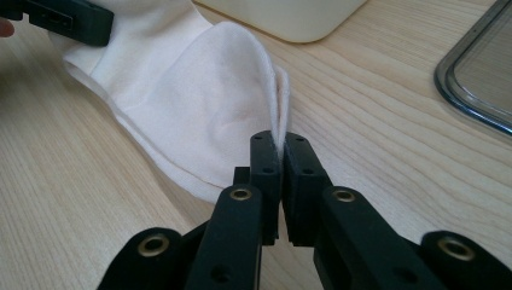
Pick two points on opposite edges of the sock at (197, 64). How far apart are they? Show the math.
True size ≈ 8.6 cm
Endpoints: (127, 130), (238, 26)
Size in the image = √((238 − 127)² + (130 − 26)²) = 152 px
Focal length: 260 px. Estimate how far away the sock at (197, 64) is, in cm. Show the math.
Distance = focal length × true size / size in the image = 260 × 8.6 / 152 = 14.7 cm
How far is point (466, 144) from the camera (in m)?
0.129
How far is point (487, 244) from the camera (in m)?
0.104
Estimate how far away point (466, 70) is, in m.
0.152
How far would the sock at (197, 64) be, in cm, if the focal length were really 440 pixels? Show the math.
Distance = focal length × true size / size in the image = 440 × 8.6 / 152 = 24.9 cm
